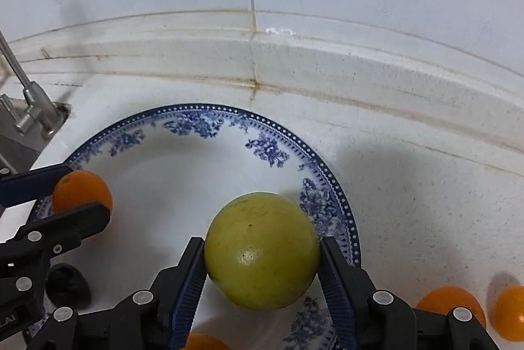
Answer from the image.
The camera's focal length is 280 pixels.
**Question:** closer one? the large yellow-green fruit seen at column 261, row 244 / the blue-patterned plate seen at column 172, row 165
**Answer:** the large yellow-green fruit

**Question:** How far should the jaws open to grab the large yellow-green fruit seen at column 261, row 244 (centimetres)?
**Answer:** 4.4 centimetres

